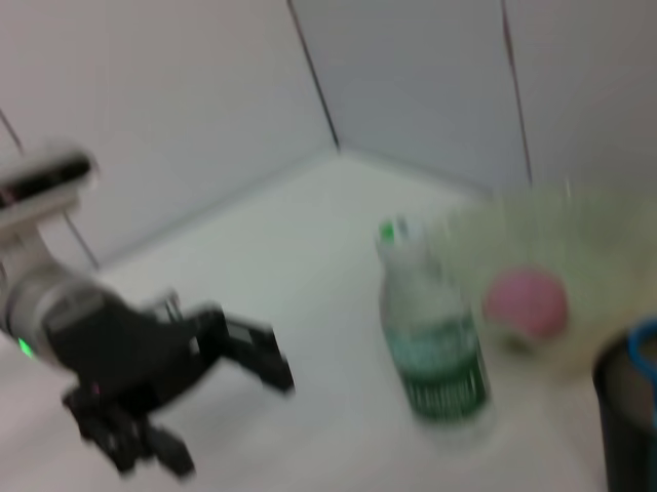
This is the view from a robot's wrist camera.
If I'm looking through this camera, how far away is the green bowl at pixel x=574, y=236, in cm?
57.2 centimeters
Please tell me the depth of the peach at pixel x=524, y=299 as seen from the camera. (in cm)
47.8 centimeters
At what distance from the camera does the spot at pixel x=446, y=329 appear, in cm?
37.8 centimeters
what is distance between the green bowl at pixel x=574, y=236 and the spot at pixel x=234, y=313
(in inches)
13.6 inches
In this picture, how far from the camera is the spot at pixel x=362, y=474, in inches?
17.4 inches
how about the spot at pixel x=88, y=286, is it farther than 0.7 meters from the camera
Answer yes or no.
no
